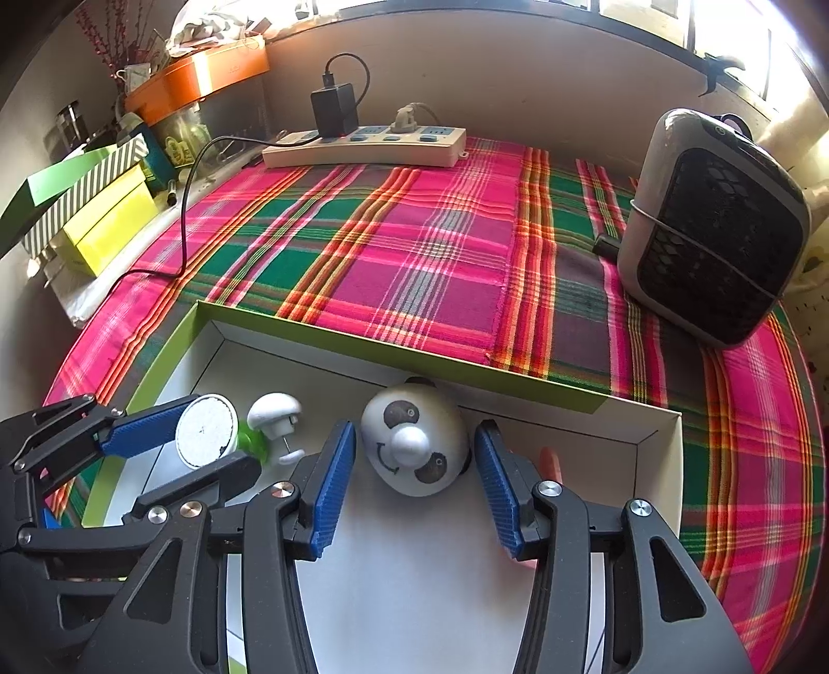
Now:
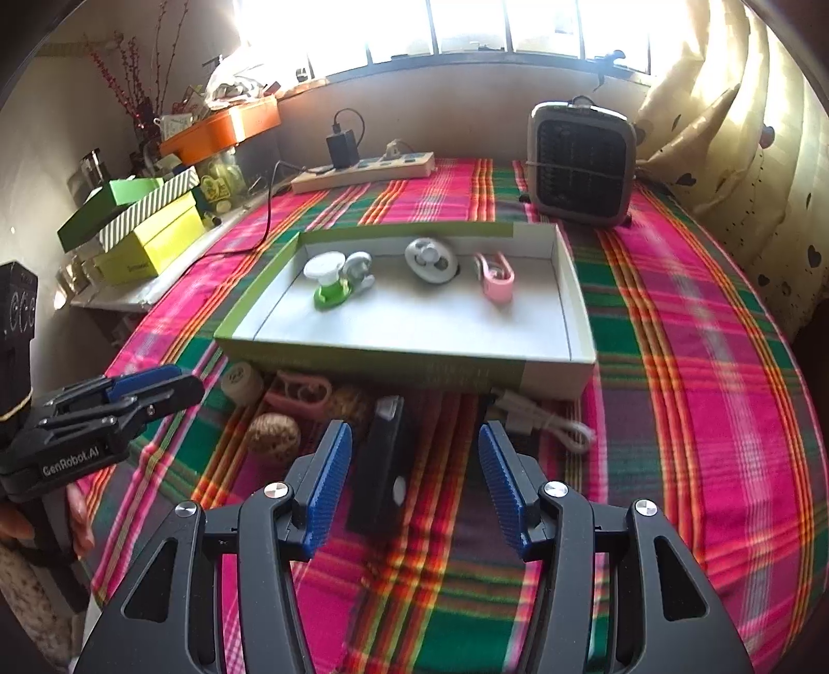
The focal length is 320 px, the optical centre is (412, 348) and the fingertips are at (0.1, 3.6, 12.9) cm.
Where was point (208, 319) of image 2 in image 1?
[110, 403]
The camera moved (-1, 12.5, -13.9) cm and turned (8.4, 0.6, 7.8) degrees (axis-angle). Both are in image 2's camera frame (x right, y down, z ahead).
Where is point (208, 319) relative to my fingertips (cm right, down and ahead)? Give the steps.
Match in image 1: (110, 403)
Lens distortion: too large to triangulate
Depth by eye ≈ 27.8 cm
Right of the camera ≈ -20.8 cm
Down from the camera ≈ -2.9 cm
From the fingertips = (right, down, depth) − fingertips = (-20.8, -2.9, 27.8) − (0.1, 3.6, 12.9) = (-20.9, -6.5, 14.9) cm
Would the fingertips close on that exact spot? no
